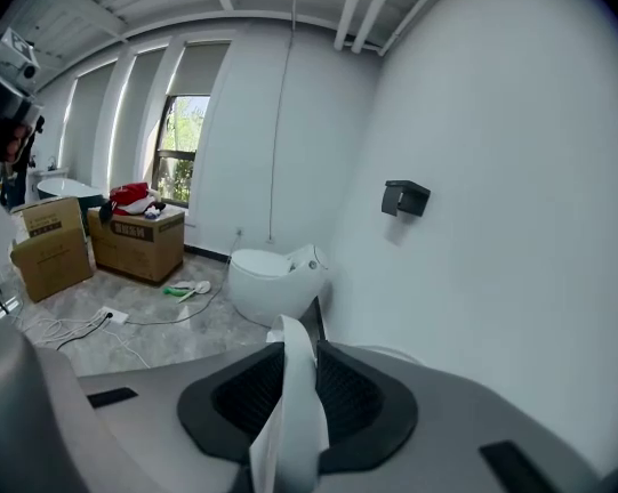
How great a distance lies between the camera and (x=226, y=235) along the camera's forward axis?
5.777 ft

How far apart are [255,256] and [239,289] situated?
0.262m

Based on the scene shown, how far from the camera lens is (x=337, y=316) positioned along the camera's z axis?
41.35 inches

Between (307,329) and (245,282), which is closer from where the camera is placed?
(245,282)

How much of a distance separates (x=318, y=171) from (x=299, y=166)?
0.598 feet

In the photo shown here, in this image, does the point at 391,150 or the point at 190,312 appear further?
the point at 190,312

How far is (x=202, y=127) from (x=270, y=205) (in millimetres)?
1093

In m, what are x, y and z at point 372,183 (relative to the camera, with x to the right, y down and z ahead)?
(0.416, -0.414, 1.060)

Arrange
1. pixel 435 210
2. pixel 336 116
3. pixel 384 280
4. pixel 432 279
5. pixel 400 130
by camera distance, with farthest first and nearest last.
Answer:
pixel 336 116, pixel 400 130, pixel 384 280, pixel 435 210, pixel 432 279

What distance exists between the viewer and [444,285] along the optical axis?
0.401 meters

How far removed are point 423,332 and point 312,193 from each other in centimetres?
148.5

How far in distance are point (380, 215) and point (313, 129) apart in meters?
1.162

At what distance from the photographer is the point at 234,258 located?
109.4cm

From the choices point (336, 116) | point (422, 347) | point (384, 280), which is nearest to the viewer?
point (422, 347)

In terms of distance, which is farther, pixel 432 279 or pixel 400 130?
pixel 400 130

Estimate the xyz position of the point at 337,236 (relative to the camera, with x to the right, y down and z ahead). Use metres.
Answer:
(0.257, -0.088, 1.539)

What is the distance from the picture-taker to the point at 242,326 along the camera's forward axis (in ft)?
3.555

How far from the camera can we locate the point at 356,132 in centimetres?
148.3

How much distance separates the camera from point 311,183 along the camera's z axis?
1.622 m

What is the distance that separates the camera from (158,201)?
1.139m

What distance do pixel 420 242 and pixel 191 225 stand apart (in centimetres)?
206.5

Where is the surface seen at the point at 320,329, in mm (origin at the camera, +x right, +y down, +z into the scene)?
(94, 647, 1254)

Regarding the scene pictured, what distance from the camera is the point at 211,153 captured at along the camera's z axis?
1.472 m
